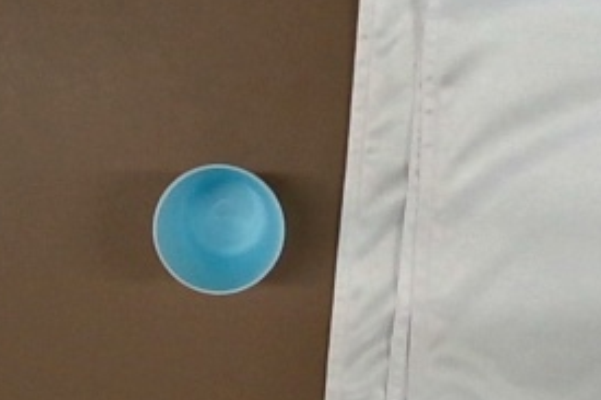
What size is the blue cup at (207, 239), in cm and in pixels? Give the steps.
True size: about 8.7 cm
Edge pixels: (172, 275), (263, 184)
Apparent size = sqrt((263 - 172)^2 + (275 - 184)^2) = 129 px
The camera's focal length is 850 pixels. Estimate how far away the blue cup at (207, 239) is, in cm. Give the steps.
Depth = focal length * true size / apparent size = 850 * 8.7 / 129 = 57.3 cm
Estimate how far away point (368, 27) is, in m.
0.565
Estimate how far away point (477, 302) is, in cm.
57.7
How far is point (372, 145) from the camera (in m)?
0.571
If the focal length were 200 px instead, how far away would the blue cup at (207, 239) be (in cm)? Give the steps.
Depth = focal length * true size / apparent size = 200 * 8.7 / 129 = 13.5 cm
